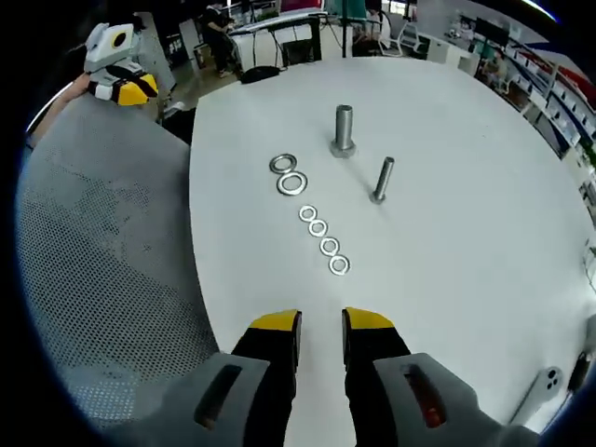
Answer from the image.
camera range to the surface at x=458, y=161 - 23.0 cm.
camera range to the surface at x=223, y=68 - 268.7 cm.
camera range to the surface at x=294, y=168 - 23.7 cm.
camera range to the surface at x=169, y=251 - 19.3 cm.
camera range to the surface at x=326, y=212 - 20.3 cm.
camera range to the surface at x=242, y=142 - 27.6 cm.
